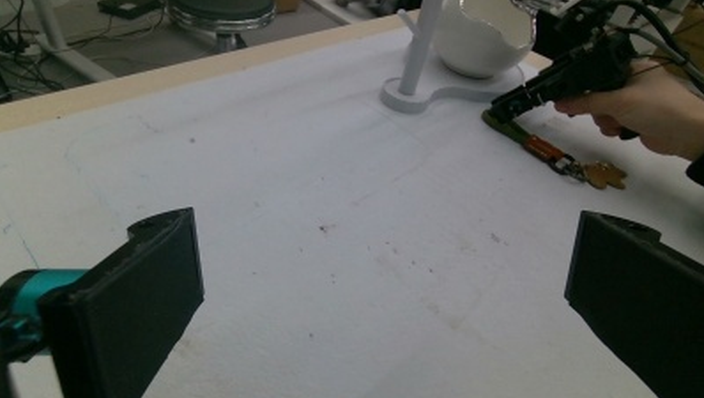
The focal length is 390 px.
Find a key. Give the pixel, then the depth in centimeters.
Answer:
(602,174), 41.7 centimeters

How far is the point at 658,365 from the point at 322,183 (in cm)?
28.7

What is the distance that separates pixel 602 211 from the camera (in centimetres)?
37.9

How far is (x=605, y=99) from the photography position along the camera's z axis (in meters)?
0.40

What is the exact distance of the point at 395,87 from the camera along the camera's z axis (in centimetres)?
46.1

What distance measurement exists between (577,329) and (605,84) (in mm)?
252

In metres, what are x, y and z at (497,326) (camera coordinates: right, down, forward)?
(0.101, 0.089, 0.267)

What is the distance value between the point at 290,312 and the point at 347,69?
1.155ft

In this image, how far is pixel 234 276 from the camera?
0.26 meters

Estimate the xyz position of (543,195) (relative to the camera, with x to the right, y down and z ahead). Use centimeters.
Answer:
(18.9, -0.3, 38.1)

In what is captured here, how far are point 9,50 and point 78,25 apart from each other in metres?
0.38

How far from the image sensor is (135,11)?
1850mm

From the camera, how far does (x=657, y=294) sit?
0.07 meters

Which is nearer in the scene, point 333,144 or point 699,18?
point 333,144

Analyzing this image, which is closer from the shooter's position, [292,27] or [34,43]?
[34,43]

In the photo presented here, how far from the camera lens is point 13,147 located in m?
0.31

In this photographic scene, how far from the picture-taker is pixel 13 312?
0.06 m

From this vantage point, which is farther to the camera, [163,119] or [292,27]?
[292,27]
